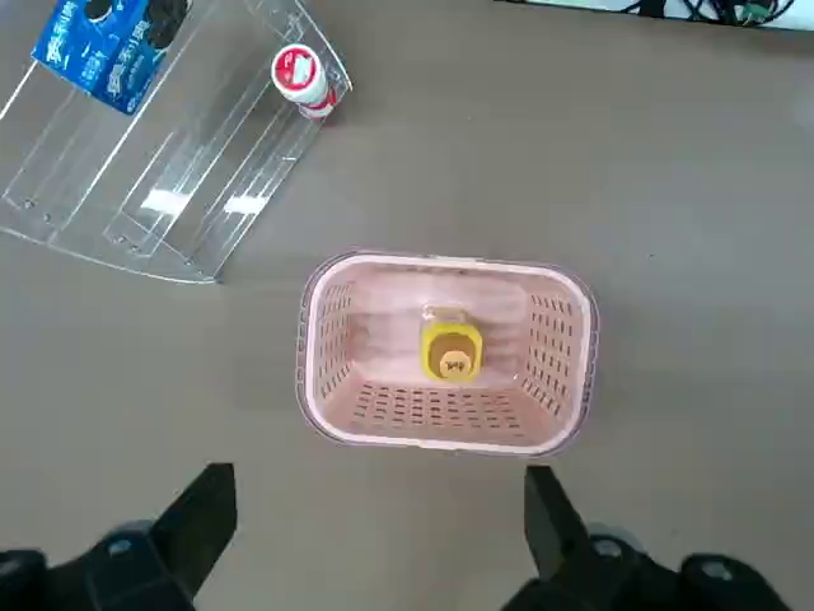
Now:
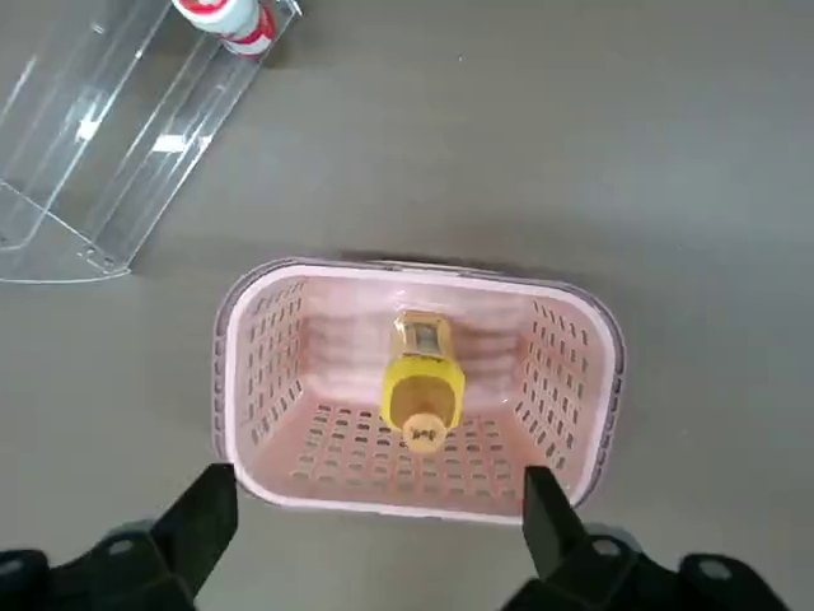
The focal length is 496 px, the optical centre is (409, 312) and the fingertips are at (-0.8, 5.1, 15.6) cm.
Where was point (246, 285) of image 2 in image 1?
[324, 271]
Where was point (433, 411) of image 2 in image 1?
[462, 350]
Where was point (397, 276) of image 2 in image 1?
[432, 264]
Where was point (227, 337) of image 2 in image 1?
[310, 308]
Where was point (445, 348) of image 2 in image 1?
[467, 324]
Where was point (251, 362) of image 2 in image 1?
[322, 333]
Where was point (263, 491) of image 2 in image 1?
[333, 429]
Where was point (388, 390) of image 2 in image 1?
[426, 344]
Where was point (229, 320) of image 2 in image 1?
[312, 295]
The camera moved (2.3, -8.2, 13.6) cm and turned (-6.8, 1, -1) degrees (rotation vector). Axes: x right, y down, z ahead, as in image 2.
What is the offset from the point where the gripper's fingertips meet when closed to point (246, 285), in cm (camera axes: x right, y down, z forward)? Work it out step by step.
Match in image 1: (324, 271)
Lens distortion: small
With the camera's turn undone = (324, 271) rotated by (6.8, -1, 1) degrees = (315, 209)
Shift in y = 209 - 285 = -76 px
Pixels from centre = 209 - 312 = -103 px
Depth = (focal length · move down - pixels from centre · move ahead) / shift = (496 · (-8.2) - (-103) · 13.6) / (-76) = (-4067.2 - (-1400.8)) / (-76) = -2666.4 / (-76) = 35.1 cm
Right of the camera = (x - centre x) · depth / focal length = (246 - 409) · 35.1 / 496 = -11.5 cm
Down from the camera = (y - centre y) · depth / focal length = (285 - 312) · 35.1 / 496 = -1.9 cm
From the fingertips = (right, down, depth) - fingertips = (-11.5, -1.9, 35.1) - (-0.8, 5.1, 15.6) = (-10.7, -7.0, 19.5) cm
Between the fingers? no
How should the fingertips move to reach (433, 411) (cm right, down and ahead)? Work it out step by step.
Match in image 1: (462, 350)
Lens distortion: small
With the camera's turn undone = (462, 350) rotated by (6.8, -1, 1) degrees = (453, 292)
Shift in y = 292 - 411 = -119 px
Pixels from centre = 292 - 312 = -20 px
Depth = (focal length · move down - pixels from centre · move ahead) / shift = (496 · (-8.2) - (-20) · 13.6) / (-119) = (-4067.2 - (-272)) / (-119) = -3795.2 / (-119) = 31.9 cm
Right of the camera = (x - centre x) · depth / focal length = (433 - 409) · 31.9 / 496 = 1.5 cm
Down from the camera = (y - centre y) · depth / focal length = (411 - 312) · 31.9 / 496 = 6.4 cm
From the fingertips = (right, down, depth) - fingertips = (1.5, 6.4, 31.9) - (-0.8, 5.1, 15.6) = (2.3, 1.3, 16.3) cm
Between the fingers? no
